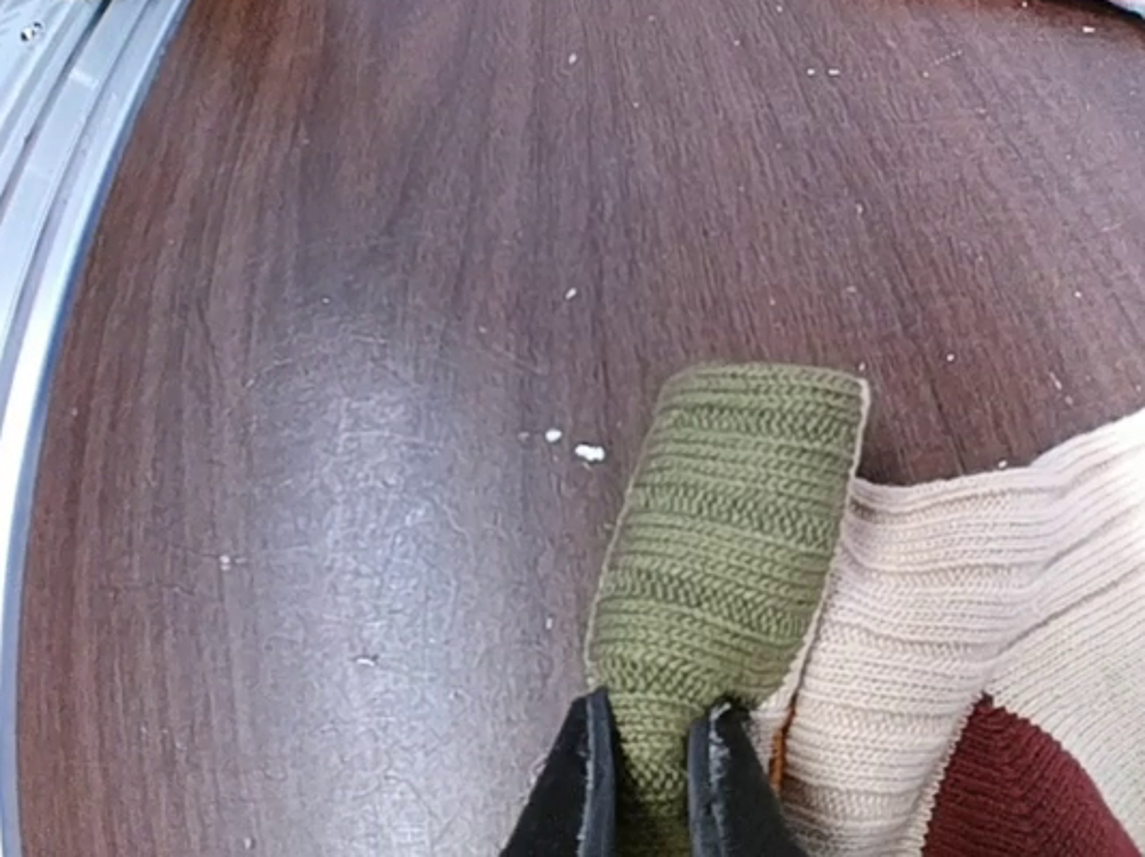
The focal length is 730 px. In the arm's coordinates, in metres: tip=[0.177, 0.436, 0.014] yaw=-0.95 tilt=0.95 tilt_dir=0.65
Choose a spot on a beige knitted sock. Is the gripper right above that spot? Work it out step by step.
Beige knitted sock: at (1064, 654)
Spot straight below the gripper: (654, 727)
Offset right in the picture ≈ 0.067 m
Offset up in the picture ≈ 0.005 m
Picture right, in the arm's axes = (cos(yaw), sin(yaw)) = (cos(-0.95), sin(-0.95)) = (0.582, -0.813)
Picture up, in the arm's axes = (-sin(yaw), cos(yaw)) = (0.813, 0.582)
Move = offset right * picture right + offset up * picture up = 0.067 * (0.582, -0.813) + 0.005 * (0.813, 0.582) = (0.043, -0.052) m
Target = tip + move = (0.177, 0.436) + (0.043, -0.052) = (0.220, 0.384) m
Distance to move = sqrt(0.043^2 + (-0.052)^2) = 0.067 m
Lined up (within 0.02 m)? 0.067 >= 0.02, so no
